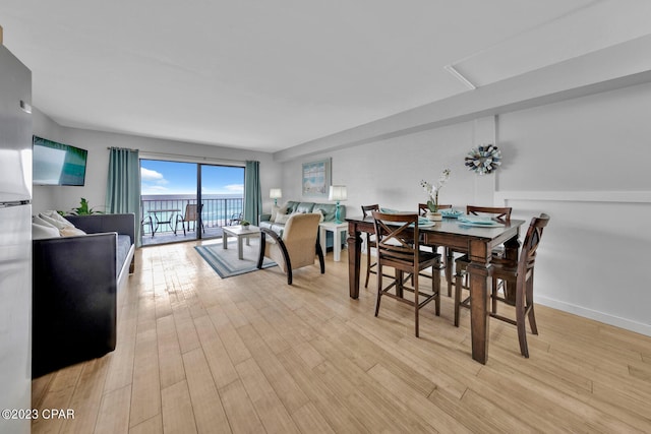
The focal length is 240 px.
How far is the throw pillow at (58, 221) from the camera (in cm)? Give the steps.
Edges: (38, 214), (74, 227)
Actual span: about 40.1 cm
Span in the image = sqrt((74 - 38)^2 + (227 - 214)^2) = 38 px
Depth = focal length * actual span / span in the image = 240 * 40.1 / 38 = 253.3 cm
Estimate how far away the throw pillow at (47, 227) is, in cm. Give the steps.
Edges: (32, 231), (59, 231)
Actual span: about 18.8 cm
Span in the image = 59 - 32 = 27 px
Depth = focal length * actual span / span in the image = 240 * 18.8 / 27 = 167.1 cm
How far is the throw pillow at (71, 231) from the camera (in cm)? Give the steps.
Edges: (59, 232), (85, 232)
Actual span: about 24.7 cm
Span in the image = 85 - 59 = 26 px
Depth = focal length * actual span / span in the image = 240 * 24.7 / 26 = 228.0 cm
